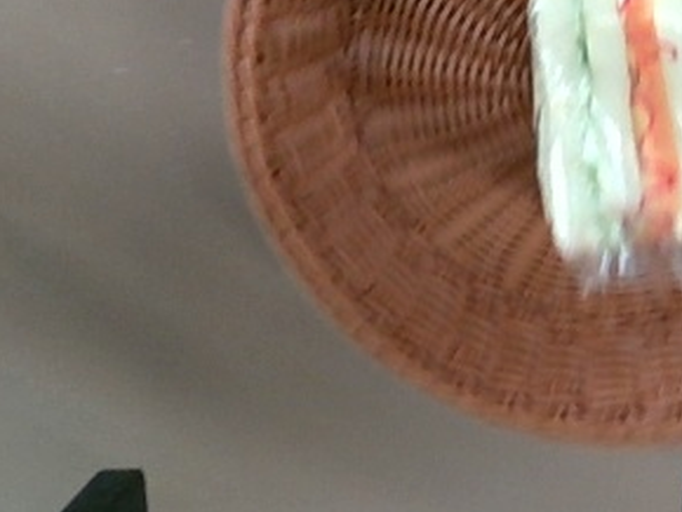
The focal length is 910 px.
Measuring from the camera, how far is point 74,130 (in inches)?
17.82

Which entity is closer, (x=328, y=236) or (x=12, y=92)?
(x=328, y=236)

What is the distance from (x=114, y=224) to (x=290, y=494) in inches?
6.80

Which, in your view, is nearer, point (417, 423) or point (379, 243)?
point (379, 243)

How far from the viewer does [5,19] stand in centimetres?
43.8

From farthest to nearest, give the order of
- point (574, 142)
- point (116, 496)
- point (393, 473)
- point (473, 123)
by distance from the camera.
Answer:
point (393, 473) > point (473, 123) > point (574, 142) > point (116, 496)

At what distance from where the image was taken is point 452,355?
1.301 feet

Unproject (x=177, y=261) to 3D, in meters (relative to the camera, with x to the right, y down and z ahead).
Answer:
(-0.078, 0.002, 0.469)

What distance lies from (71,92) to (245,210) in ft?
0.316

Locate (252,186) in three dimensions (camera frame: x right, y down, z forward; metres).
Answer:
(-0.034, -0.028, 0.376)

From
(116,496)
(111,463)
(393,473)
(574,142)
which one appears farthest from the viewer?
(111,463)

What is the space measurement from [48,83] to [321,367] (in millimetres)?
188

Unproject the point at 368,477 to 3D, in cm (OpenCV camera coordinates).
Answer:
(1.6, 11.7, 49.3)

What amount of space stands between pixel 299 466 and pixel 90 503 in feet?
1.204

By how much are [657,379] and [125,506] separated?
0.934 ft

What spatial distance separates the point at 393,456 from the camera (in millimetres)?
483

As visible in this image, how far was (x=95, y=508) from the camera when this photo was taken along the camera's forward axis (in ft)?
0.465

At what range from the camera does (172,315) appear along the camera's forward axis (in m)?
0.484

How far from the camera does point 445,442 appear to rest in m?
0.470

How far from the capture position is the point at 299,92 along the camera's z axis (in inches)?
14.79

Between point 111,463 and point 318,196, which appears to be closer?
point 318,196

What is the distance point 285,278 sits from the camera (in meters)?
0.455

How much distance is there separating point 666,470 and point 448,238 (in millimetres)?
166
